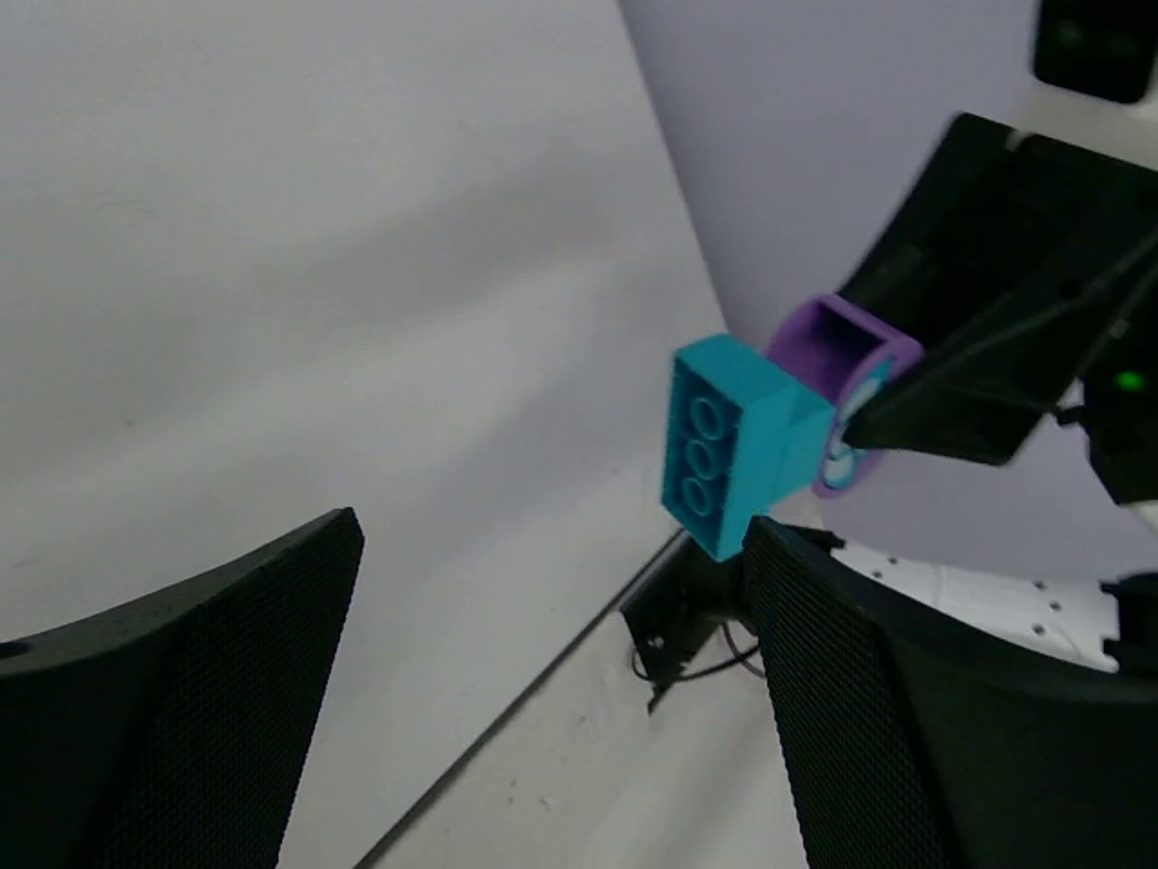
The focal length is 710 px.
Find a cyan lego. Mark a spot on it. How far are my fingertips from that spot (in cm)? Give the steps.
Where the fingertips would meet: at (548, 523), depth ≈ 14.9 cm
Cyan lego: at (749, 426), depth ≈ 19.2 cm
Forward = object depth − fingertip depth = 19.2 − 14.9 = 4.3 cm
Right of the fingertips ≈ 5.3 cm
Down from the fingertips ≈ -2.1 cm
Total distance = √(forward² + right² + down²) = √(4.3² + 5.3² + (-2.1)²) = 7.1 cm
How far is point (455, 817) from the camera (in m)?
0.459
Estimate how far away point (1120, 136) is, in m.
0.229
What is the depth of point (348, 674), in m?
0.421
